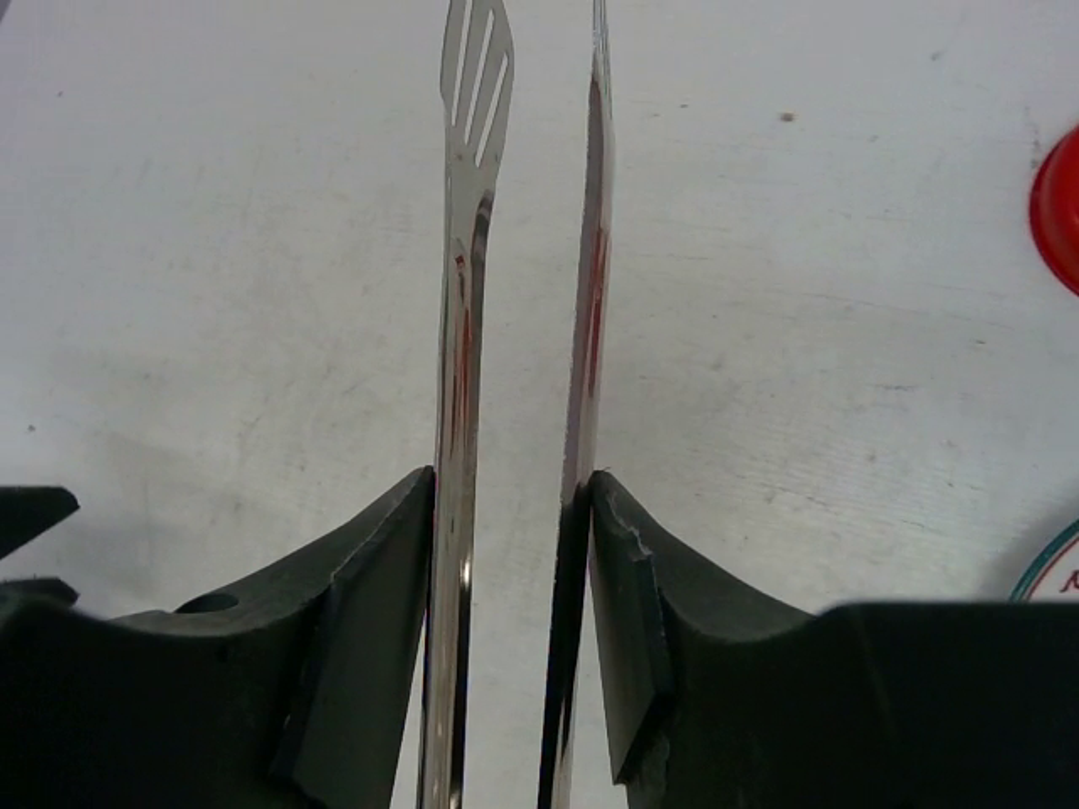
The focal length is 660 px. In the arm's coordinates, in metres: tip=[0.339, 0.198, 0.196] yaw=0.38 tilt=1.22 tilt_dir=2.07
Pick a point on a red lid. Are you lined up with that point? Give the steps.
Red lid: pixel (1054, 194)
Spot straight below the gripper: (650, 559)
Error right in the picture ≈ 0.184 m
Error up in the picture ≈ 0.145 m
Picture right, in the arm's axes = (cos(yaw), sin(yaw)) = (cos(0.38), sin(0.38)) = (0.929, 0.371)
Picture up, in the arm's axes = (-sin(yaw), cos(yaw)) = (-0.371, 0.929)
Move = error right × picture right + error up × picture up = 0.184 × (0.929, 0.371) + 0.145 × (-0.371, 0.929) = (0.117, 0.203) m
Goal = tip + move = (0.339, 0.198) + (0.117, 0.203) = (0.456, 0.401) m
Distance to move = √(0.117² + 0.203²) = 0.234 m
Lined up (within 0.02 m)? 0.234 ≥ 0.02, so no
